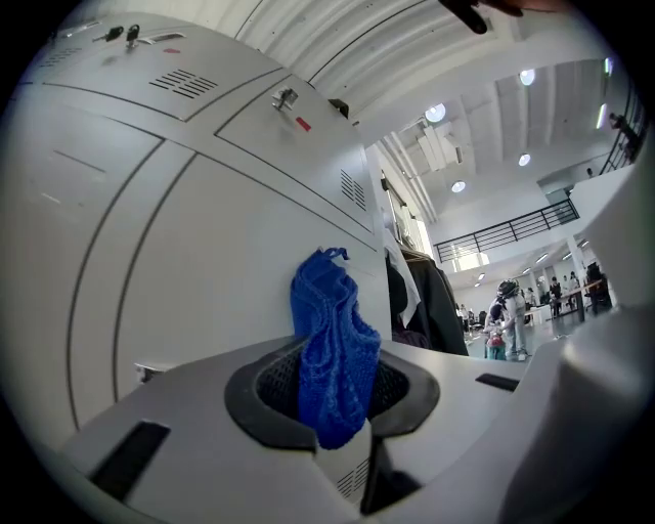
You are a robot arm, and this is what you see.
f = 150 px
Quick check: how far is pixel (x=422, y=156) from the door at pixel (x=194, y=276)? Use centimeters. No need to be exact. Approx. 523cm.
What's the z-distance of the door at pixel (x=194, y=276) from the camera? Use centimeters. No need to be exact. Approx. 7cm.
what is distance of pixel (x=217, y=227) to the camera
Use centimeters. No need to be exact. Approx. 9cm.
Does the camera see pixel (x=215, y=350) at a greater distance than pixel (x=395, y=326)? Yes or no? No.
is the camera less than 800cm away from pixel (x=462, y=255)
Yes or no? Yes.
